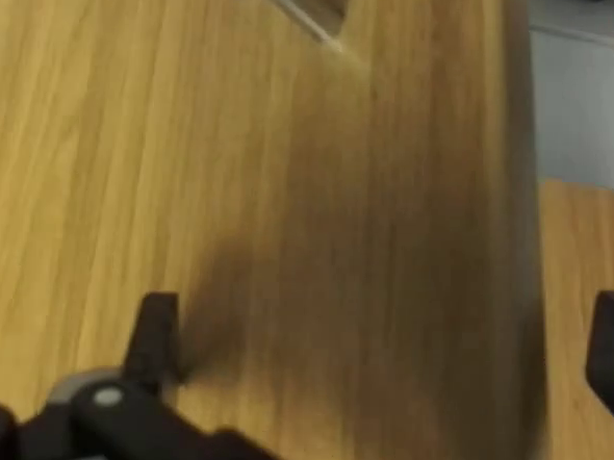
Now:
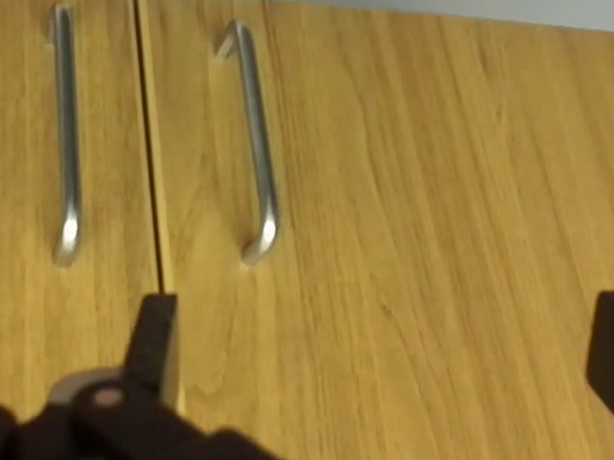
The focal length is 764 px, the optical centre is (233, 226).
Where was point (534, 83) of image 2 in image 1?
out of view
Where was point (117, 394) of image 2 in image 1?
on the gripper
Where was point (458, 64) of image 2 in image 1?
out of view
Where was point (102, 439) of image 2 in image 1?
on the gripper
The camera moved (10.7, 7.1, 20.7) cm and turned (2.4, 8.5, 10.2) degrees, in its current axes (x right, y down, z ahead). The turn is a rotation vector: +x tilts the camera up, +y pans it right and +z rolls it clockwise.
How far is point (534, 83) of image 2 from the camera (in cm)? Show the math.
In image 1: out of view, so can't triangulate
Depth by eye ~ 41.8 cm
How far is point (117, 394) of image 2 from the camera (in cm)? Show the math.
In image 1: it moves with the camera, so can't triangulate
Depth by eye ~ 11.6 cm
